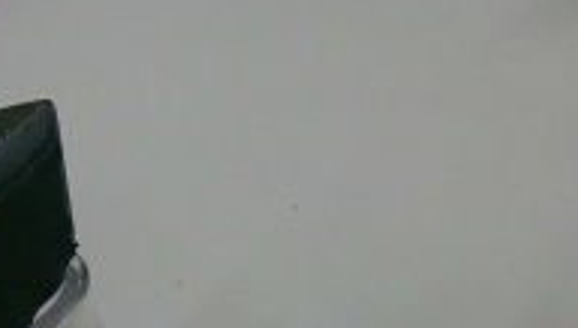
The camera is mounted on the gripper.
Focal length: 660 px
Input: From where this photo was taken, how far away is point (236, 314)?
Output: 18.5 centimeters
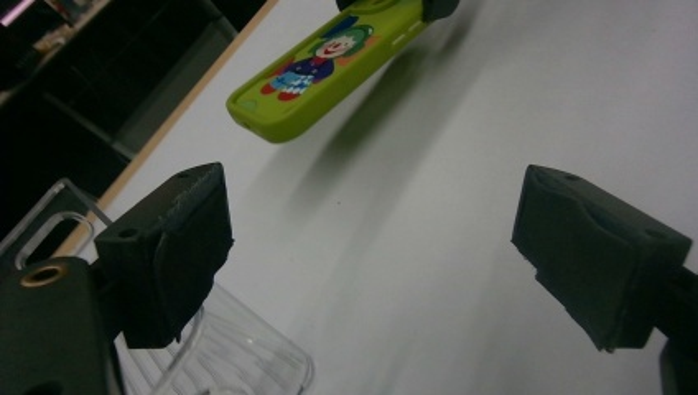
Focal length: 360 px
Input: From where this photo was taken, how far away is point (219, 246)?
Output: 9.4 centimeters
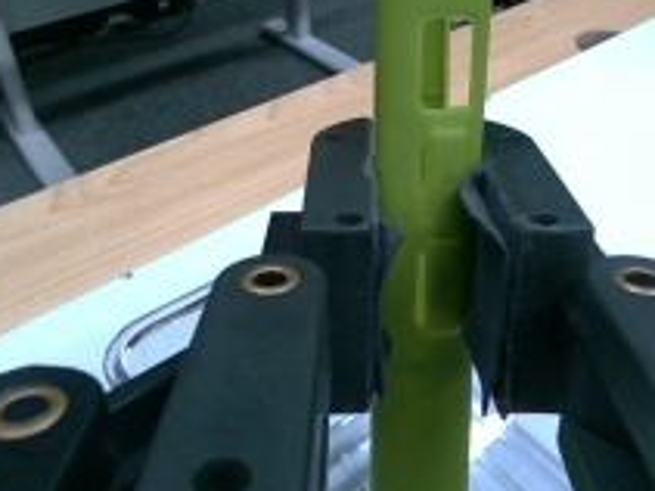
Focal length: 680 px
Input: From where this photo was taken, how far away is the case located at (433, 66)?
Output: 9.4 centimeters
